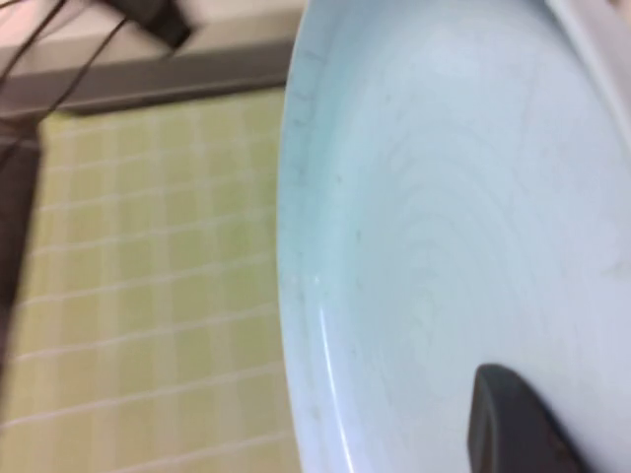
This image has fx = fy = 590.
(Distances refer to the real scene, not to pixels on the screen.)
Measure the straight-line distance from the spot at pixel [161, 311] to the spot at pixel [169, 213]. 8.9 cm
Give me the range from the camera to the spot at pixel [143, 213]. 46.6 cm
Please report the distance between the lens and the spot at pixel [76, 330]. 40.5 cm
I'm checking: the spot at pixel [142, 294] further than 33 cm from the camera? Yes
